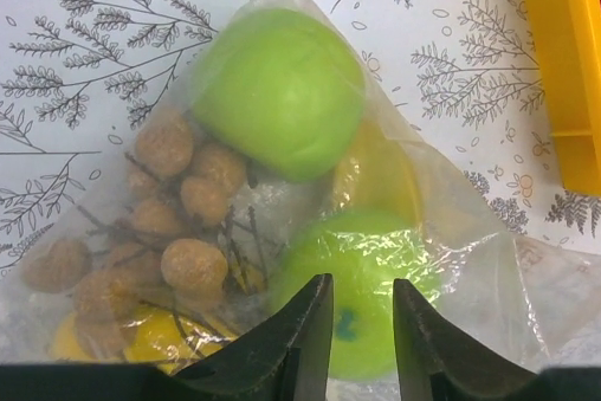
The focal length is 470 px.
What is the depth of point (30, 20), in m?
0.216
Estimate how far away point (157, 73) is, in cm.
23.9
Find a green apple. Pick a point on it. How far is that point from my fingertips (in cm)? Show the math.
Where the fingertips would meet: at (361, 287), depth ≈ 14.9 cm
Green apple: at (278, 82), depth ≈ 19.0 cm
Ahead = object depth − fingertip depth = 19.0 − 14.9 = 4.1 cm
Right of the fingertips ≈ -3.4 cm
Down from the fingertips ≈ -7.9 cm
Straight-line distance = √(ahead² + right² + down²) = √(4.1² + (-3.4)² + (-7.9)²) = 9.5 cm
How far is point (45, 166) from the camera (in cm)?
22.8
